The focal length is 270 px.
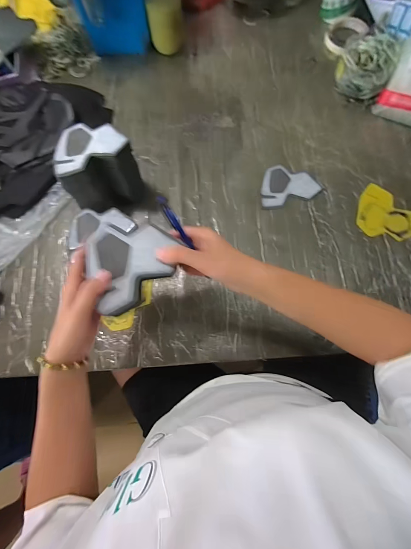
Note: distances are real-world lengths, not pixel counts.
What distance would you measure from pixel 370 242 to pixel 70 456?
0.59 m

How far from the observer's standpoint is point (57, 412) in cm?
32.4

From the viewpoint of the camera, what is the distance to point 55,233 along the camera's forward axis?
532 millimetres

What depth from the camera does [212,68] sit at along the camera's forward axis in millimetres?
628

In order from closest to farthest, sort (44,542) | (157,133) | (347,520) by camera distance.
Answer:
(347,520) < (44,542) < (157,133)

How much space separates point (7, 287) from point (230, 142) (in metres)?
0.53

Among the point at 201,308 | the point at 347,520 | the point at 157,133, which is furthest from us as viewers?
the point at 157,133

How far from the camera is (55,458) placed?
320 mm

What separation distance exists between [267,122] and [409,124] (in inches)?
11.30

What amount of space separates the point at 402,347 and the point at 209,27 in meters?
0.81

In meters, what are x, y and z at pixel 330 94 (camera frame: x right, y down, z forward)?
(0.282, -0.405, 0.597)

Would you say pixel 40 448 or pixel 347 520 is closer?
pixel 347 520

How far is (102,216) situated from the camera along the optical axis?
1.575 ft

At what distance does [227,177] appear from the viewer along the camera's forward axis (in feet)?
1.83

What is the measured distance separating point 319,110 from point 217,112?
0.23 m

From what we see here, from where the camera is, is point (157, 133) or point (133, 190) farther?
point (157, 133)

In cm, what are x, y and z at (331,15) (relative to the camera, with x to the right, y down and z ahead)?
(29.4, -60.6, 62.2)

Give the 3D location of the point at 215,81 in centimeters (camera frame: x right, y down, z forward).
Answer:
(2.3, -45.0, 61.9)

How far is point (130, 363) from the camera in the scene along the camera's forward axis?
0.46 m

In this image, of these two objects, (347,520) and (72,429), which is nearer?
(347,520)

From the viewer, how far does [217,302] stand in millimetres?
486

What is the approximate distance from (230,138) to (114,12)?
0.36m

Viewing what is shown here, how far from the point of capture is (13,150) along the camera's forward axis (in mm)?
529
